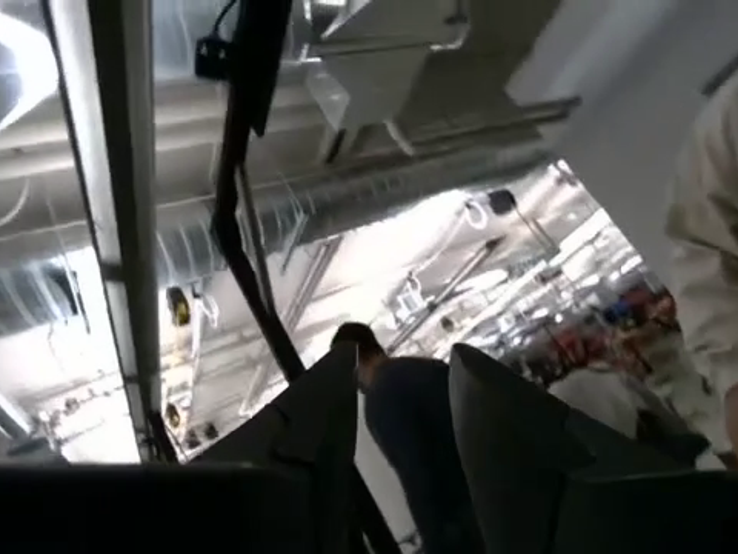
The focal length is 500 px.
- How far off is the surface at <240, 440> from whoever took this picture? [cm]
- The surface at <240, 440> sits 6 centimeters from the camera.
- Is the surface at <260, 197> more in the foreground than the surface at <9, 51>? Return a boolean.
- false
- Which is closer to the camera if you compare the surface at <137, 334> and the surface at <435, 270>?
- Of the surface at <137, 334> and the surface at <435, 270>, the lower depth value goes to the surface at <137, 334>.
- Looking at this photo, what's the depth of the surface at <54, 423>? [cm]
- From the look of it, the surface at <54, 423> is 383 centimeters from the camera.
